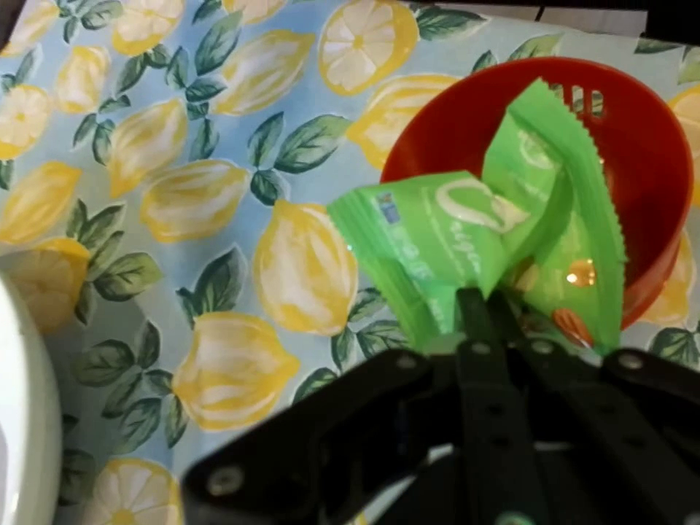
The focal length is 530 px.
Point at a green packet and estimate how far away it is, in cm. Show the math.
Position in the image: (448, 232)
Opposite edges: (397, 319), (608, 195)
Span in pixels = sqrt((608 - 397)^2 + (319 - 195)^2) = 245 px
Actual span: about 7.3 cm
Distance from the camera = focal length * actual span / span in pixels = 530 * 7.3 / 245 = 15.8 cm
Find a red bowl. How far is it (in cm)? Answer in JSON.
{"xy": [636, 130], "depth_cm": 22.4}
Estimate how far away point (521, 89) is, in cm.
24.2
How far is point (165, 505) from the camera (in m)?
0.079
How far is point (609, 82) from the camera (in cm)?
21.7
